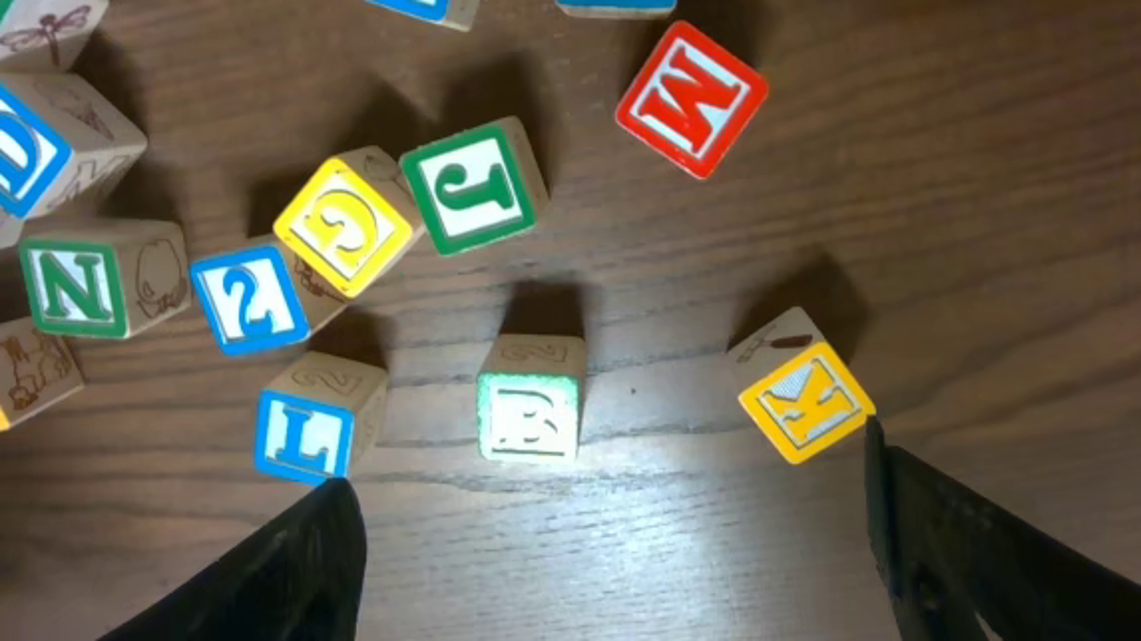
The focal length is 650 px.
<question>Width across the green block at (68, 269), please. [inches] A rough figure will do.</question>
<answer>approximately 1 inch</answer>
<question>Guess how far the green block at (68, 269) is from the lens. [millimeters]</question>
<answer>approximately 189 millimeters</answer>
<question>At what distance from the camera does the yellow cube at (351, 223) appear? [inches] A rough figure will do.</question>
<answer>approximately 7 inches</answer>
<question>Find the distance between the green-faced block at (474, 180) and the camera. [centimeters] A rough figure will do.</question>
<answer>approximately 17 centimeters</answer>
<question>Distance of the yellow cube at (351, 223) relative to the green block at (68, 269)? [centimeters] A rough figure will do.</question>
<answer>approximately 9 centimeters</answer>
